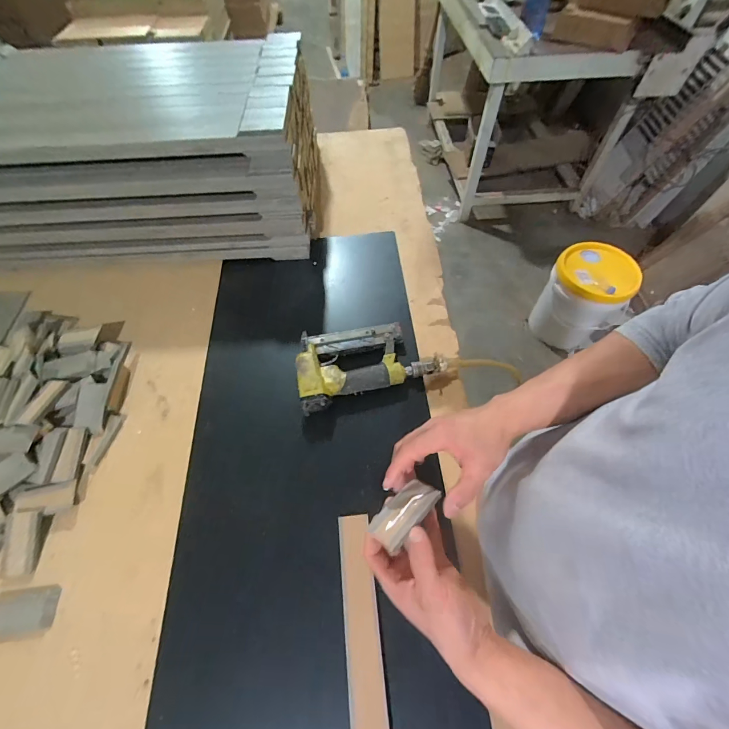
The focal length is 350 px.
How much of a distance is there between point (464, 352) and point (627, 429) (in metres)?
1.24

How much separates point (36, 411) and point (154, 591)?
12.72 inches

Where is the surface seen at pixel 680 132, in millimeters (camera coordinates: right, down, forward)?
(1516, -1116, 1670)

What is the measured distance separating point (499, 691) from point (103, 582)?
49.4 centimetres

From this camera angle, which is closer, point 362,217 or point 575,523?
point 575,523

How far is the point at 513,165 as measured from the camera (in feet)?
7.03

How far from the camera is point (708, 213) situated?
152.0 centimetres

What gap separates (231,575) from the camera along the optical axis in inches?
20.30

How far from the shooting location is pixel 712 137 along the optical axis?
5.275ft

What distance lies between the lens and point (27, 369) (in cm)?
57.6

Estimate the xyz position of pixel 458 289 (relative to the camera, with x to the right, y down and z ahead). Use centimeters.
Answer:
(49.5, -39.5, 183.3)

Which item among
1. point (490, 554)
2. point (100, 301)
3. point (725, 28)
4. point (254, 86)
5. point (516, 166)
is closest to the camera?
point (490, 554)

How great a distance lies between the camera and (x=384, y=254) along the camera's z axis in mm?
717

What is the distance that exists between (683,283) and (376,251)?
1.62 meters

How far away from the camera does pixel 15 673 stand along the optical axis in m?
0.41

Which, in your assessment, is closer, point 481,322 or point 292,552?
point 292,552

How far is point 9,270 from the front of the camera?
71.2 centimetres

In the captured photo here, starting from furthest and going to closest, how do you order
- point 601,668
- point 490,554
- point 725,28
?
point 725,28 → point 490,554 → point 601,668

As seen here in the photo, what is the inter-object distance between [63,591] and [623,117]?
8.069ft

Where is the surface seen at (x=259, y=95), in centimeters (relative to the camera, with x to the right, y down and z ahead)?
(-18.8, -48.0, 62.0)

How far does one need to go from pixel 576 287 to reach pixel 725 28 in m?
1.41

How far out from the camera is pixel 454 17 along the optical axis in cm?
158.2

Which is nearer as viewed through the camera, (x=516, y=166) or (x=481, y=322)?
(x=481, y=322)
